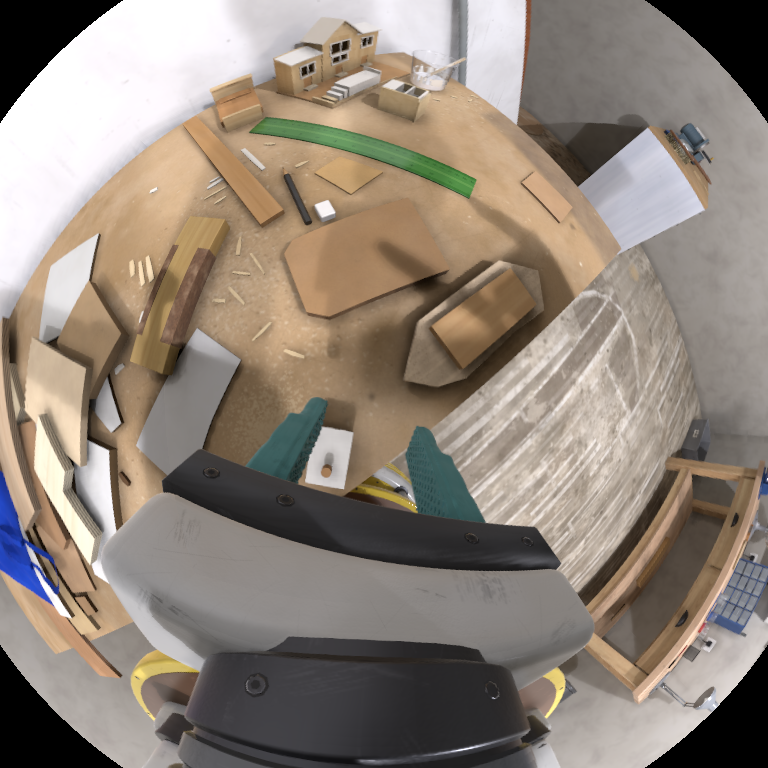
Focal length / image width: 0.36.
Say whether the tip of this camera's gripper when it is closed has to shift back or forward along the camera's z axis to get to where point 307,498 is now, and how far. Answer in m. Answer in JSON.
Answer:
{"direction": "back", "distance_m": 0.118}

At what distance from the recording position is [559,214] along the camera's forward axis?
0.938 ft

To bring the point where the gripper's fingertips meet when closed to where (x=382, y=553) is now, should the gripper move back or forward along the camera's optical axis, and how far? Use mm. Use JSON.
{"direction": "back", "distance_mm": 129}

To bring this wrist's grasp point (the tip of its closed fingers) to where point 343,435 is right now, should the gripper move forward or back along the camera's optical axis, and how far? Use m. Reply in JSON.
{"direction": "forward", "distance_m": 0.033}

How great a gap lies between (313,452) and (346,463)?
2.8cm

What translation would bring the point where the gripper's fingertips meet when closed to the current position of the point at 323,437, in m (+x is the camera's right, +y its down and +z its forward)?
(-0.037, 0.012, 0.031)

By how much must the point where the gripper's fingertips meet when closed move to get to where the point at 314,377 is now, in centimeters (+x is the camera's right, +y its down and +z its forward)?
(-5.0, -3.6, 5.6)

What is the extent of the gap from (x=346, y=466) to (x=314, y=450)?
0.028 m

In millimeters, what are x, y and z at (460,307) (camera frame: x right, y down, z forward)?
(67, -67, 232)

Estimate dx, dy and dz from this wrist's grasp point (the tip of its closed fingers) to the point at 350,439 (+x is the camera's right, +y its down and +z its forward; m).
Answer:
(-0.016, 0.014, 0.033)

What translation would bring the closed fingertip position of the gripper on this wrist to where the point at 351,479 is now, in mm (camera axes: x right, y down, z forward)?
(-18, 55, 56)

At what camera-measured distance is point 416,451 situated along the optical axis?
16.4 cm

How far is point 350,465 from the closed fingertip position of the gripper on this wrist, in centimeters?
7.3

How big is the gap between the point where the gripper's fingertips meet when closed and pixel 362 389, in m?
0.067

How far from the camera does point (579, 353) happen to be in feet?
3.841

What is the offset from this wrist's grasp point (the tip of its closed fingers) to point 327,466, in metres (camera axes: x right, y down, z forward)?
(-0.033, 0.033, 0.023)

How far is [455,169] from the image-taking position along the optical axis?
26.8 centimetres

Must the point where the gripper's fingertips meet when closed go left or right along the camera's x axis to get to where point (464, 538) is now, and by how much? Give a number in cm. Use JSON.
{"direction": "right", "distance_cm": 3.3}

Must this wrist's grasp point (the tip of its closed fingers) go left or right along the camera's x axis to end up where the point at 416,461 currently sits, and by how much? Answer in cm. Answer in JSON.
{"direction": "right", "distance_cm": 2.9}

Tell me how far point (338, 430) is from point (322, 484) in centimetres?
4.7
